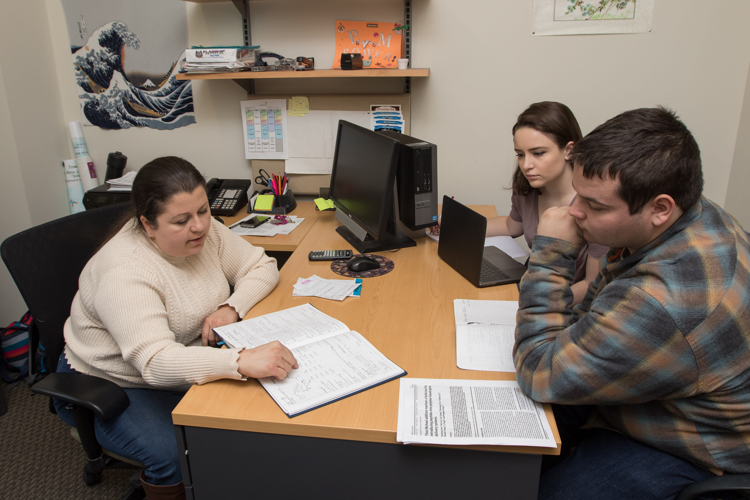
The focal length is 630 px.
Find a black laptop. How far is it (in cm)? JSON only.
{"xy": [473, 248], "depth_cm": 154.0}
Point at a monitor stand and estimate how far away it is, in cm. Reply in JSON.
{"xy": [375, 244], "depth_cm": 181.5}
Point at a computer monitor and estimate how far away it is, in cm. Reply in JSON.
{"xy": [366, 189], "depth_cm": 175.6}
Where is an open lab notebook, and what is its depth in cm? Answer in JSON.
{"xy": [314, 356], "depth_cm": 125.2}
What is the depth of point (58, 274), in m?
1.433
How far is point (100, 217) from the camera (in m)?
1.539
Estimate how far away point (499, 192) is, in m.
2.352
